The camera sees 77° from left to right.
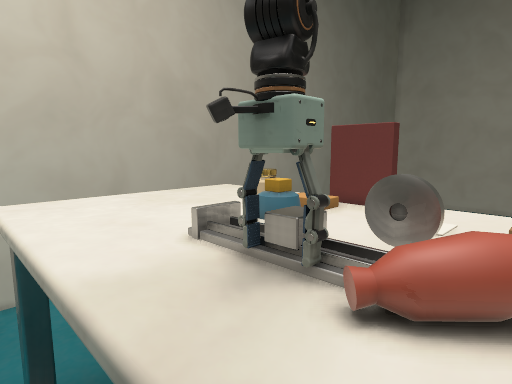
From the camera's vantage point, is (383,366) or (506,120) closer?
(383,366)

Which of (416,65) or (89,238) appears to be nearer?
(89,238)

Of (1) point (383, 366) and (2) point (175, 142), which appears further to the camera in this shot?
(2) point (175, 142)

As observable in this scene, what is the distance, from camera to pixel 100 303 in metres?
0.322

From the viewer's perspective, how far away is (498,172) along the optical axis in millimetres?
4315

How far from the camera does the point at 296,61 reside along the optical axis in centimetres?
36.4

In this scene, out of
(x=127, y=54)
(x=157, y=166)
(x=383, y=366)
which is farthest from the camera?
(x=157, y=166)

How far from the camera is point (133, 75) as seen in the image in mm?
2189

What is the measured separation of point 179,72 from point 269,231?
2.287 meters

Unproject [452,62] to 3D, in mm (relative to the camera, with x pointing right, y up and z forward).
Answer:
(2802, 1847, 4572)

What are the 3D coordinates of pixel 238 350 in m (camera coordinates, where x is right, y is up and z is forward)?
(-0.013, -0.122, 0.246)

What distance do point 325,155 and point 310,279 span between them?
3.661 metres

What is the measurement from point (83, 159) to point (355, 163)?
177.7 centimetres

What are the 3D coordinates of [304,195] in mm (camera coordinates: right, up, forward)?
(132, -10, 874)

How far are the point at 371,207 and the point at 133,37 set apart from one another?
7.367 ft

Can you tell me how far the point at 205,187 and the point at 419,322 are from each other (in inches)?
42.46

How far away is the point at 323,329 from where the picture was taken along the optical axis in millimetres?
275

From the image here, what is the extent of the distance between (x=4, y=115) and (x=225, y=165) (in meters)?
1.557

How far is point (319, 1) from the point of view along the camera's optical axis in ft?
11.646

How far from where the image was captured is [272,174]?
33.47 inches

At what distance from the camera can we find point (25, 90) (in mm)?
1779

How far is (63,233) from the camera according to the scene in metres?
0.590

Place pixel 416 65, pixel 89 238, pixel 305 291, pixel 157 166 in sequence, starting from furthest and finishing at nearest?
pixel 416 65 > pixel 157 166 > pixel 89 238 > pixel 305 291
